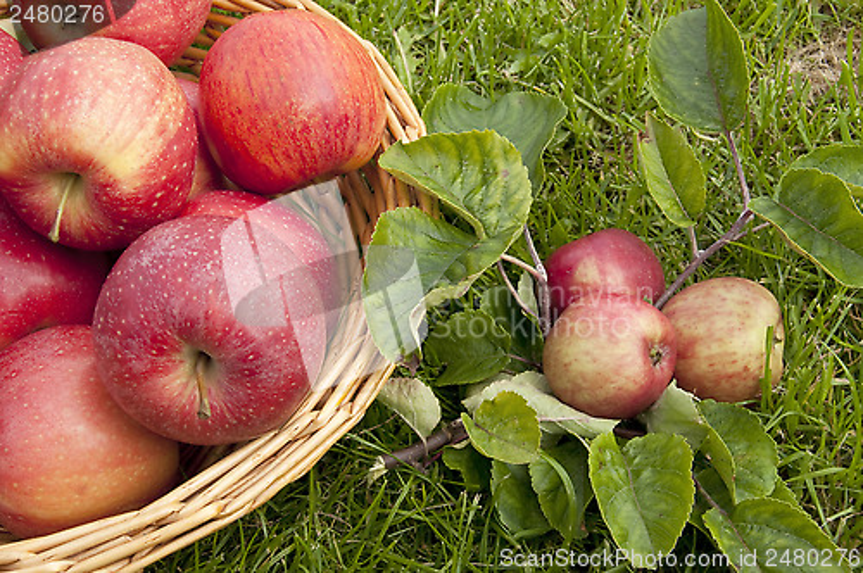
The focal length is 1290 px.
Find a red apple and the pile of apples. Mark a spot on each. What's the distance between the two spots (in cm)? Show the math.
Red apple: pixel (209, 330), depth ≈ 42.4 cm
Pile of apples: pixel (649, 337), depth ≈ 48.2 cm
Difference across the image ≈ 15.5 cm
Depth difference = 48.2 - 42.4 = 5.8 cm
Distance = sqrt(difference across the image^2 + depth difference^2) = sqrt(15.5^2 + 5.8^2) = 16.5 cm
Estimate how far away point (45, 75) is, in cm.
44.6
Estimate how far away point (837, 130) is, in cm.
60.4
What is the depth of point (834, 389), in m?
0.532
